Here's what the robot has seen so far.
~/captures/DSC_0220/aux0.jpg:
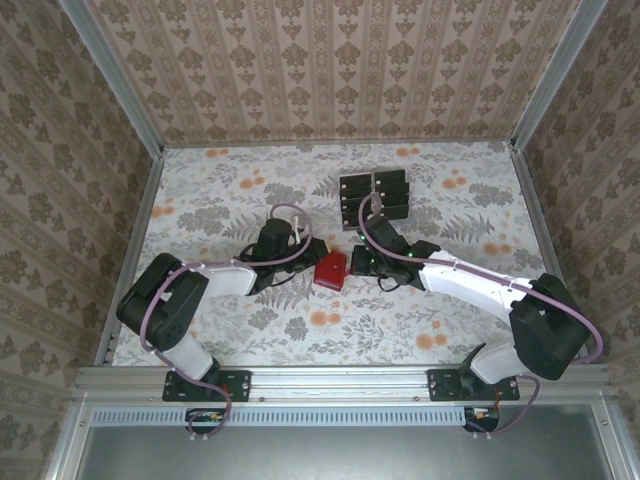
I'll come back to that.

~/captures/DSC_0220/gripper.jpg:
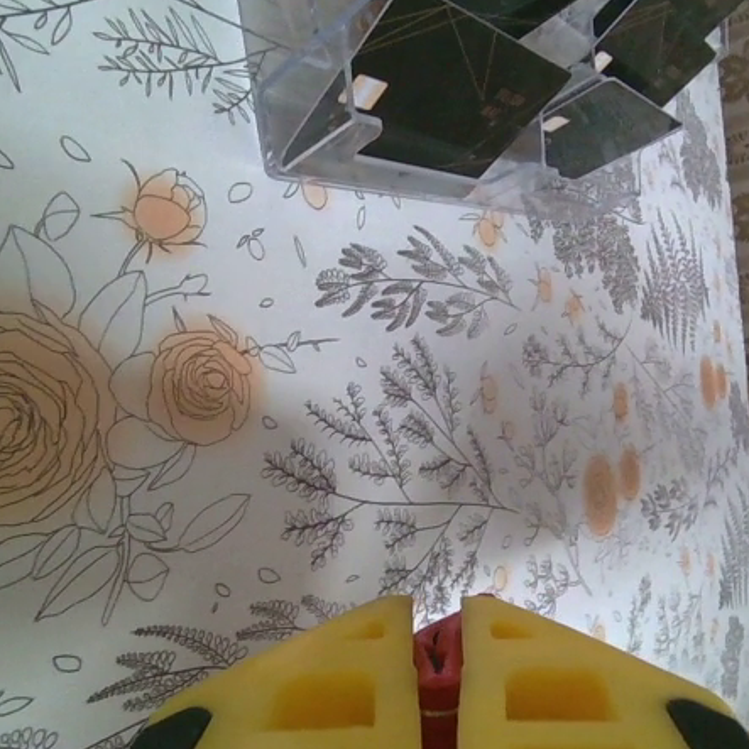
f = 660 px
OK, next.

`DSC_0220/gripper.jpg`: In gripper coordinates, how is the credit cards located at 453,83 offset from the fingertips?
My fingers reach the credit cards located at 453,83 once I move 0.5 centimeters to the right, 6.9 centimeters up and 12.3 centimeters forward.

